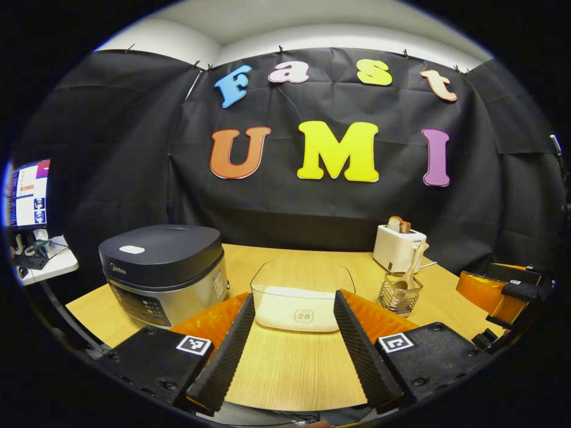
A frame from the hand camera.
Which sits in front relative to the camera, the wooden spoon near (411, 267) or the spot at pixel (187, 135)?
the wooden spoon near (411, 267)
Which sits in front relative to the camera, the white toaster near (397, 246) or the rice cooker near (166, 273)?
the rice cooker
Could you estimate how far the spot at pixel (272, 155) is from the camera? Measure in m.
around 0.792 meters
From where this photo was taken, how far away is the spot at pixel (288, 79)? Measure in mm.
around 727 millimeters
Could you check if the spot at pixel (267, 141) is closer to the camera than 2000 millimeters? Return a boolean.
true
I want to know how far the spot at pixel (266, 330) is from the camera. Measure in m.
around 0.282 meters
